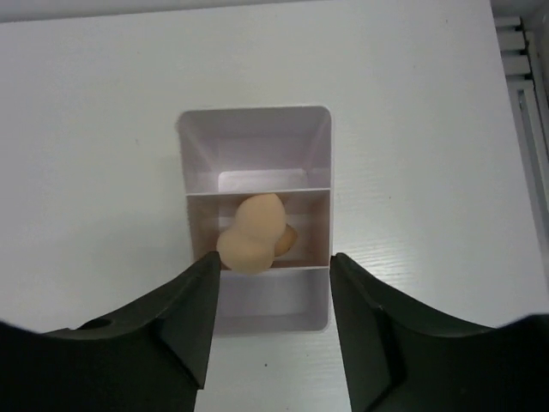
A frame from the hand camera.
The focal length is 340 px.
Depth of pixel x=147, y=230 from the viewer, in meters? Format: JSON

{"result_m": 0.321}

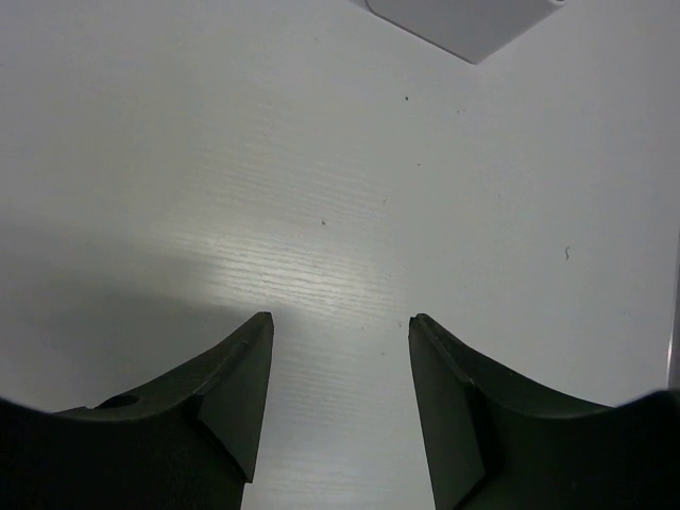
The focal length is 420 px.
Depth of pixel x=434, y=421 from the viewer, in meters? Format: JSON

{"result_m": 0.108}

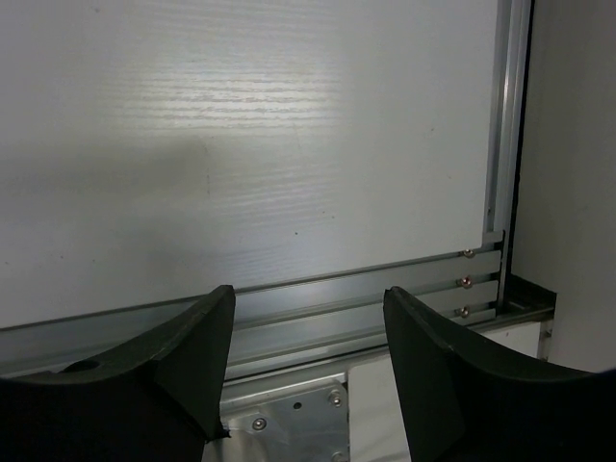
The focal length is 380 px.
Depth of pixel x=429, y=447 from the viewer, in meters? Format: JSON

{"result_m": 0.093}

